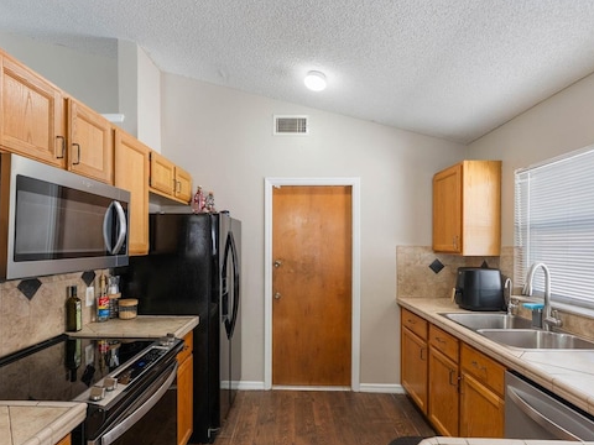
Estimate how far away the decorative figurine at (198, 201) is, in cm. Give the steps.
Opposite edges: (198, 185), (198, 212)
True size ≈ 23.8 cm
Apparent size = 212 - 185 = 27 px
Focal length ≈ 370 px
Depth = focal length × true size / apparent size = 370 × 23.8 / 27 = 326.1 cm
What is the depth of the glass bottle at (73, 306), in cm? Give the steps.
Opposite edges: (73, 285), (74, 332)
True size ≈ 27.4 cm
Apparent size = √((74 - 73)² + (332 - 285)²) = 47 px
Depth = focal length × true size / apparent size = 370 × 27.4 / 47 = 215.7 cm
